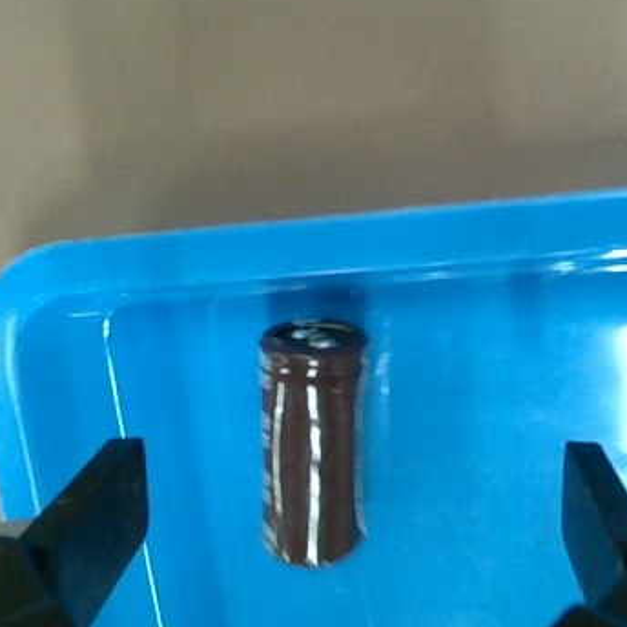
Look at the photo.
Length of the brown capacitor at pixel (312, 445), in centimetres? A rough figure will do. Spell it out.
seven centimetres

What distance is the brown capacitor at pixel (312, 445) from the camera at, in centimetres? A rough figure will do. Spell it out.
nineteen centimetres

Measured side to side, is the brown capacitor at pixel (312, 445) larger than 5 centimetres? Reply YES or NO.
NO

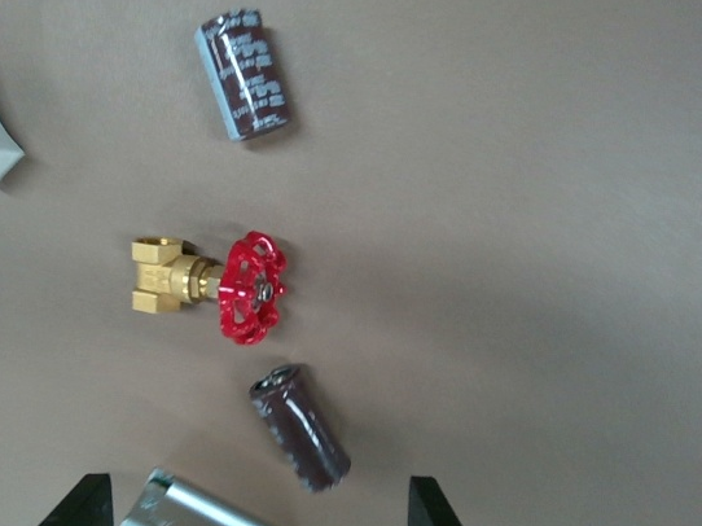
Length of the dark capacitor at pixel (301, 428), in centimetres? A rough figure will do. Spell it out.
seven centimetres

What distance is the dark capacitor at pixel (301, 428) from the camera at, in centimetres? A rough figure will do. Spell it out.
twenty-five centimetres

